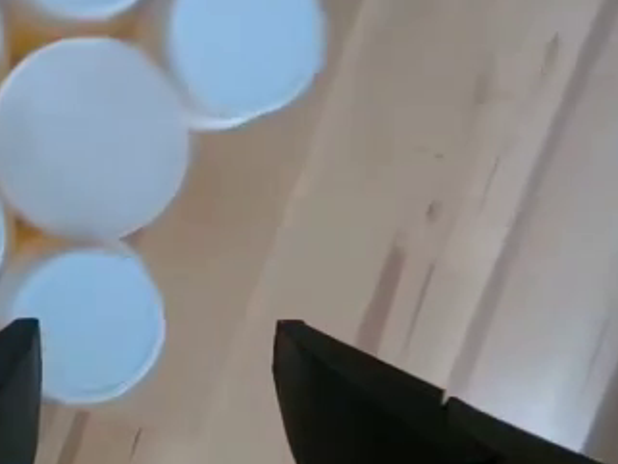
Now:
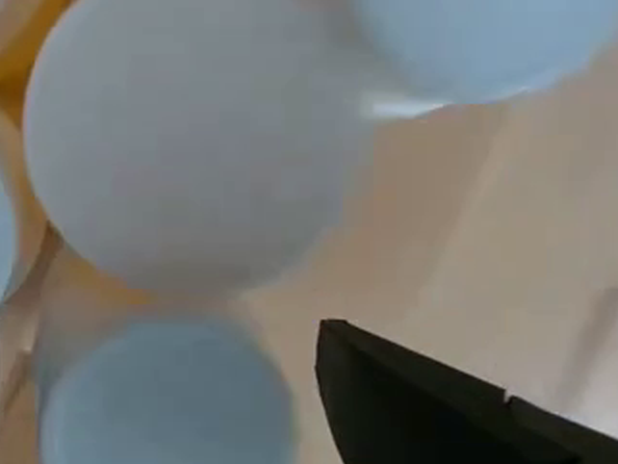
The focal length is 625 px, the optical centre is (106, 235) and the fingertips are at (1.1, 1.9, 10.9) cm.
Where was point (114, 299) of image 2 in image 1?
[46, 243]
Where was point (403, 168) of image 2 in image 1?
[245, 173]
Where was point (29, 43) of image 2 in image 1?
out of view
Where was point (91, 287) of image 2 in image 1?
[31, 243]
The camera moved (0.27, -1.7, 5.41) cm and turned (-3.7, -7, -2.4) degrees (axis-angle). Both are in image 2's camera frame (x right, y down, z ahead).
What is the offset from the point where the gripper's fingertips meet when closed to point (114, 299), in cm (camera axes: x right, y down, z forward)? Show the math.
Same point in image 1: (46, 243)
Lens distortion: small
Corrected for the turn = (46, 243) rotated by (3.7, 7, 2.4) degrees = (123, 202)
Shift in y = 202 - 299 = -97 px
Pixels from centre = 202 - 235 = -33 px
Depth = (focal length · move down - pixels from centre · move ahead) / shift = (625 · (-1.7) - (-33) · 5.41) / (-97) = (-1062.5 - (-178.53)) / (-97) = -883.97 / (-97) = 9.1 cm
Right of the camera = (x - centre x) · depth / focal length = (114 - 106) · 9.1 / 625 = 0.1 cm
Down from the camera = (y - centre y) · depth / focal length = (299 - 235) · 9.1 / 625 = 0.9 cm
Offset = (right, down, depth) - fingertips = (0.1, 0.9, 9.1) - (1.1, 1.9, 10.9) = (-1.0, -1.0, -1.8) cm
Would the fingertips close on that exact spot? maybe
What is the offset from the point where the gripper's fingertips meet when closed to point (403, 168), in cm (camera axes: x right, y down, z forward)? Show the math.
Same point in image 1: (245, 173)
Lens distortion: small
Corrected for the turn = (245, 173) rotated by (3.7, 7, 2.4) degrees = (333, 137)
Shift in x = 333 - 403 = -70 px
Pixels from centre = 333 - 106 = 227 px
Depth = (focal length · move right - pixels from centre · move ahead) / shift = (625 · 0.27 - 227 · 5.41) / (-70) = (168.75 - 1228.07) / (-70) = -1059.32 / (-70) = 15.1 cm
Right of the camera = (x - centre x) · depth / focal length = (403 - 106) · 15.1 / 625 = 7.2 cm
Down from the camera = (y - centre y) · depth / focal length = (168 - 235) · 15.1 / 625 = -1.6 cm
Offset = (right, down, depth) - fingertips = (7.2, -1.6, 15.1) - (1.1, 1.9, 10.9) = (6.1, -3.5, 4.2) cm
Would the fingertips close on that exact spot? no
